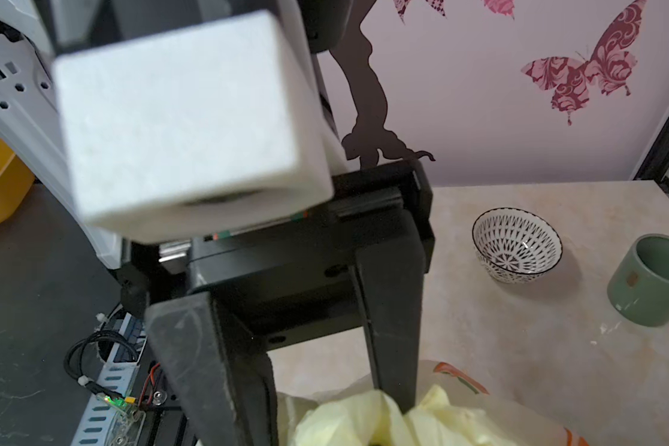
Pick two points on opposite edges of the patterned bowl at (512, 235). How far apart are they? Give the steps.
Physical size ≈ 10.6 cm
Edges: (478, 255), (555, 231)
Size in the image = √((555 - 478)² + (255 - 231)²) = 81 px
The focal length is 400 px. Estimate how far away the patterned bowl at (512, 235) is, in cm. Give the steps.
Distance from the camera = focal length · physical size / size in the image = 400 · 10.6 / 81 = 52.3 cm
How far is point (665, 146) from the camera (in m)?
0.690
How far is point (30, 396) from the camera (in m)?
0.458
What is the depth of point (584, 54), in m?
0.608
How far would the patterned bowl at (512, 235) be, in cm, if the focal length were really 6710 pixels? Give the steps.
Distance from the camera = focal length · physical size / size in the image = 6710 · 10.6 / 81 = 878.1 cm
